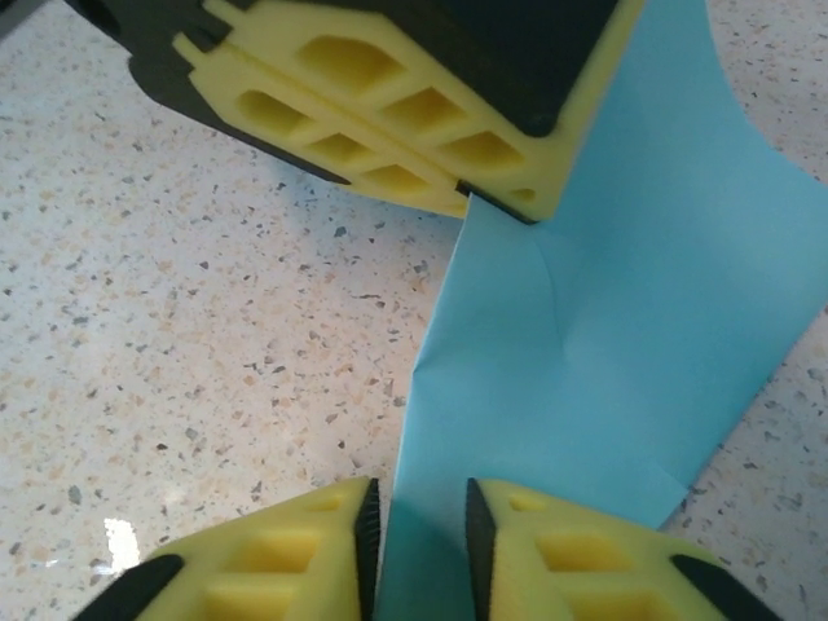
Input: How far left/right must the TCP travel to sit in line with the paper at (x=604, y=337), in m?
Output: 0.05m right to line up with the paper at (x=604, y=337).
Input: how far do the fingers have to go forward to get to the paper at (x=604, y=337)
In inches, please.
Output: I'd say 2in.
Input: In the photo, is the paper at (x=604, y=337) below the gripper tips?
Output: No.
